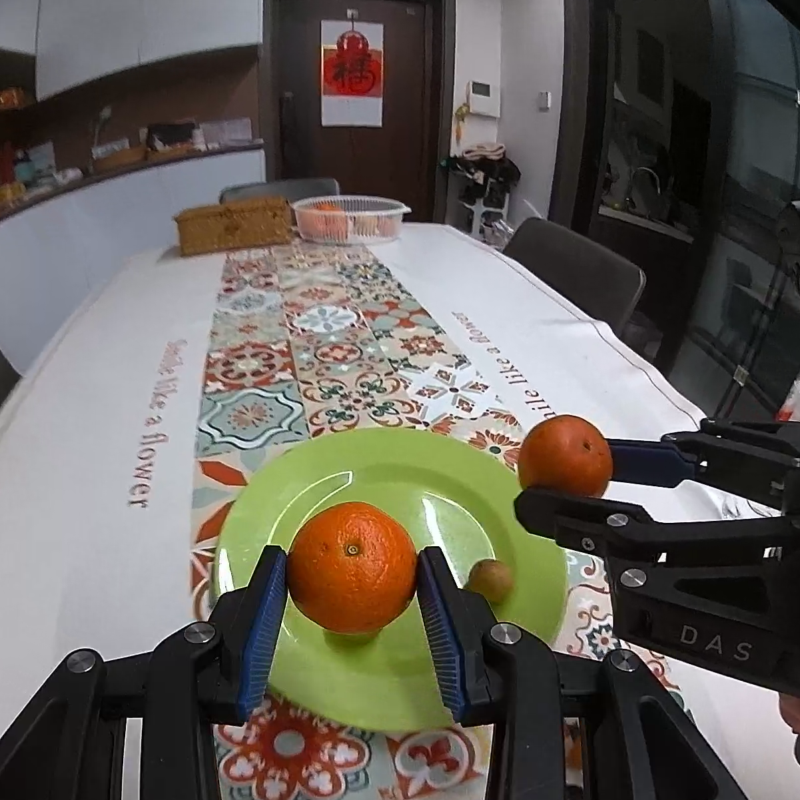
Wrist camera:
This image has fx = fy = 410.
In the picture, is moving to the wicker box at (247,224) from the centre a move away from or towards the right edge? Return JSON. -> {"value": "away from"}
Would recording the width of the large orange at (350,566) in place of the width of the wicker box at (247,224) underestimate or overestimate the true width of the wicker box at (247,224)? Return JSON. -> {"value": "underestimate"}
